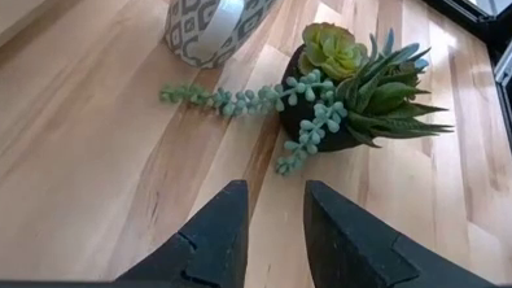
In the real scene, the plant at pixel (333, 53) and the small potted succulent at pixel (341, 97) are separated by 1.7 in, point to point.
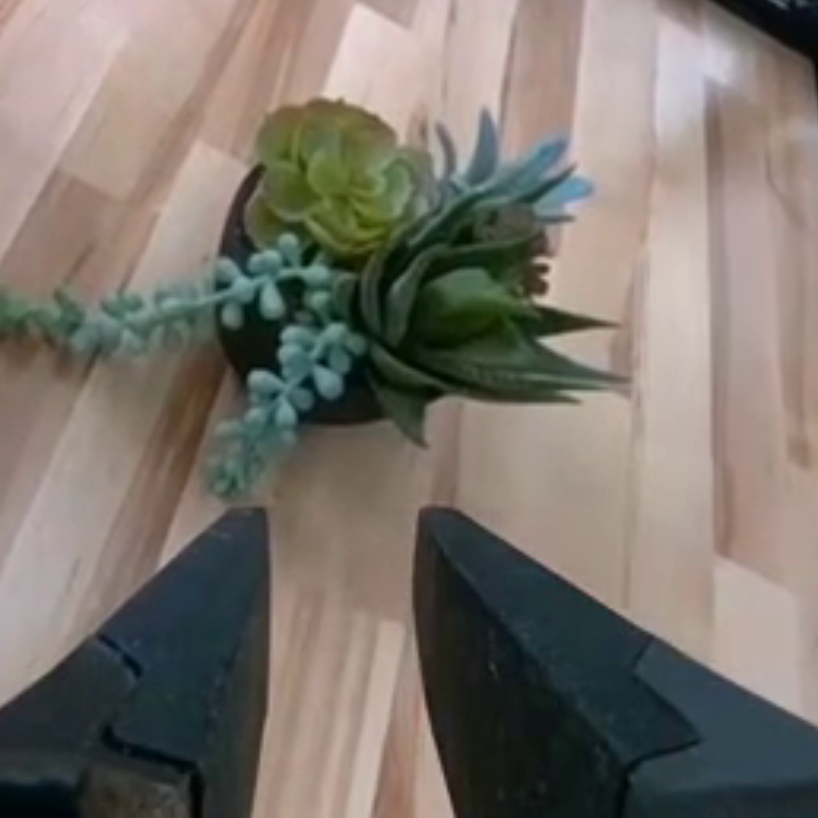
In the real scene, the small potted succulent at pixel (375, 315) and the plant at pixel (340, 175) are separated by 2.2 in, point to point.
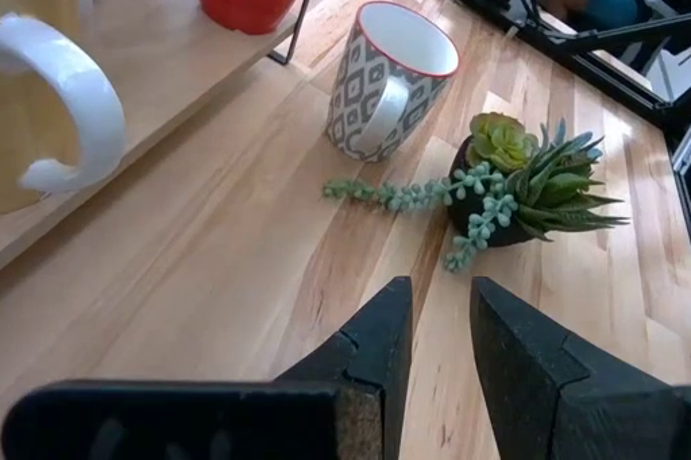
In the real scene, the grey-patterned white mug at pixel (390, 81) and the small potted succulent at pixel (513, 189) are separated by 4.6 in, point to point.
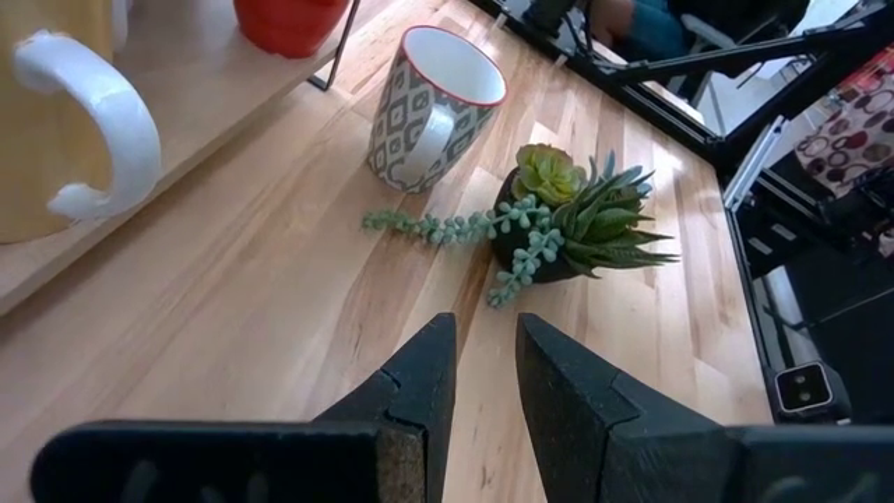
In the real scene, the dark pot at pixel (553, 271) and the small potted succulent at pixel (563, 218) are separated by 1.6 in, point to point.
